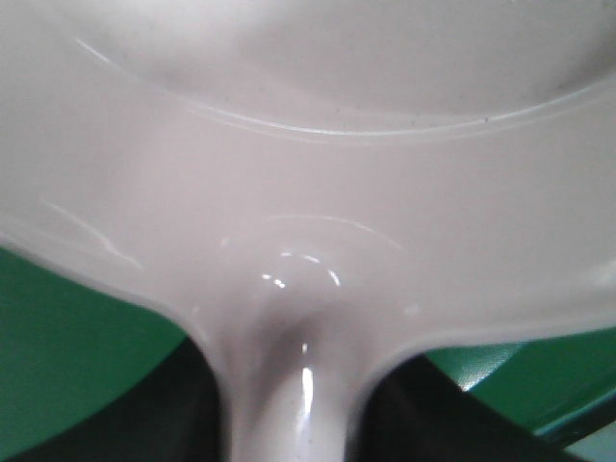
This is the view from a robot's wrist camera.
Depth estimate for pixel (468,197), please. Report lengths in inches. Write numbers in words.
four inches
depth of pixel (204,384)
Report lengths in inches. Write numbers in words.
three inches
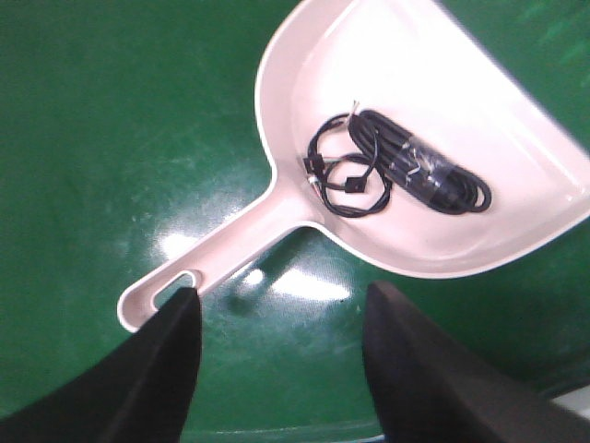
Depth estimate for pixel (159,389), please. Report lengths in inches. Write numbers in words.
three inches
depth of pixel (567,152)
Report lengths in inches. Write numbers in words.
twelve inches
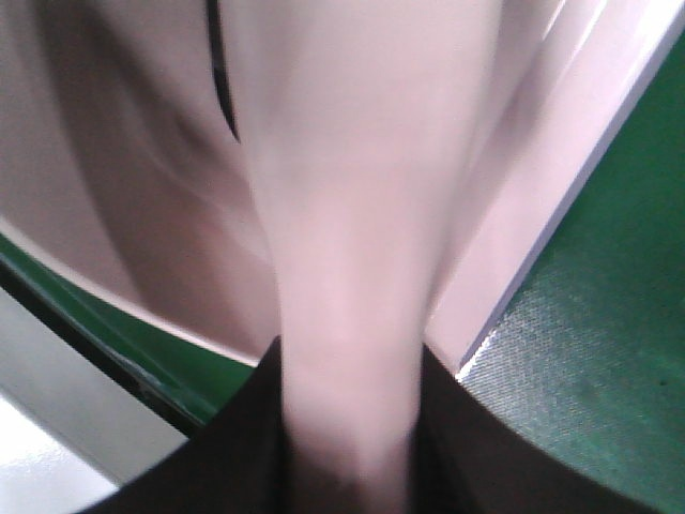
Depth estimate for pixel (263,208), please. Report lengths in inches. Write numbers in words.
four inches
depth of pixel (638,373)
Report lengths in inches. Write numbers in words.
seven inches
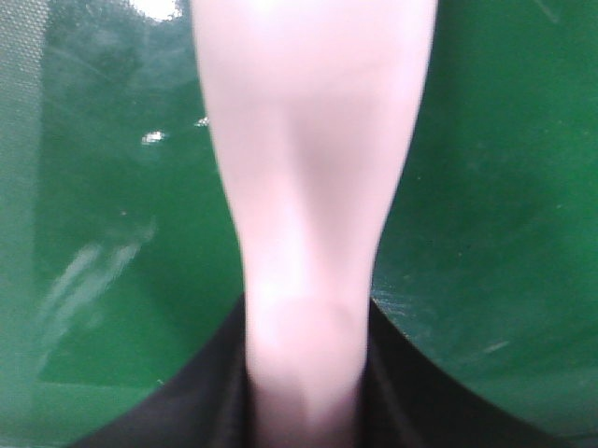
Depth estimate for pixel (131,329), please. Report lengths in inches. Write numbers in words.
seven inches
depth of pixel (112,50)
Report lengths in inches. Write numbers in words.
five inches
